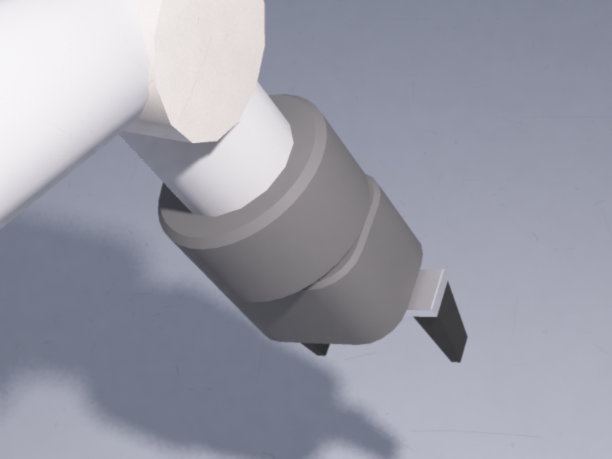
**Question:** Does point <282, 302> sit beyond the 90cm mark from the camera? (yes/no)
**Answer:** No

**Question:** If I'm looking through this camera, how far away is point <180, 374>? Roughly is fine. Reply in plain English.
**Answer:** Point <180, 374> sits 83cm from the camera.

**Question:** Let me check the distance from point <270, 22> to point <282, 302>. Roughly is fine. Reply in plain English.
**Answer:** Going straight from point <270, 22> to point <282, 302> covers 109cm.

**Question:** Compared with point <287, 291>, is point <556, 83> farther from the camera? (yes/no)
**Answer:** Yes

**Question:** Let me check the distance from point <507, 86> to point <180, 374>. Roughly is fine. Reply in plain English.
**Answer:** Straight-line distance, point <507, 86> to point <180, 374>: 58cm.

